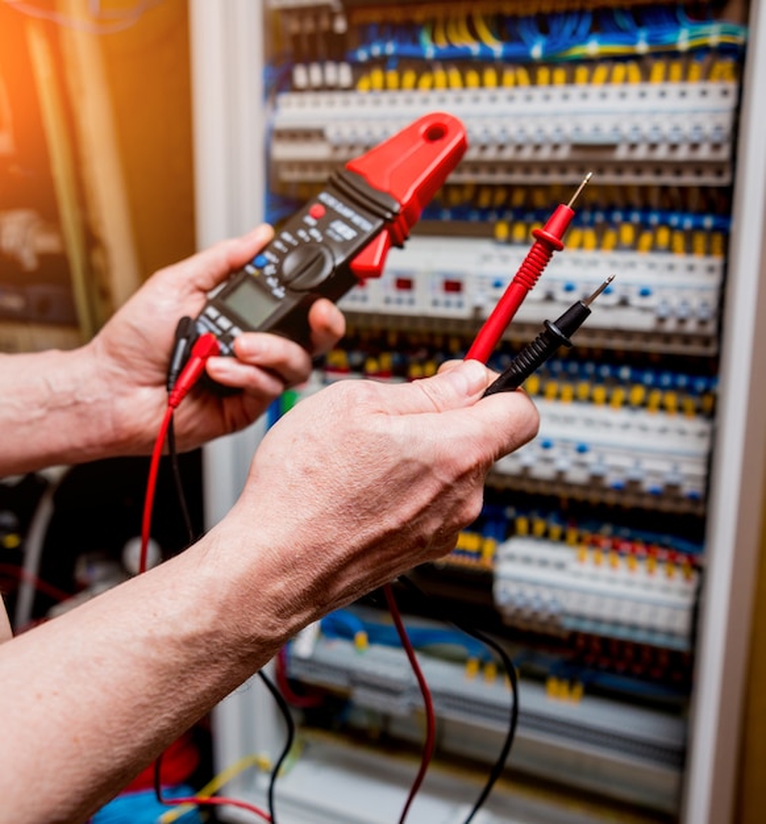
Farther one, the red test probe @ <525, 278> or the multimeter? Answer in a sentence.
Of the red test probe @ <525, 278> and the multimeter, the more remote from the camera is the multimeter.

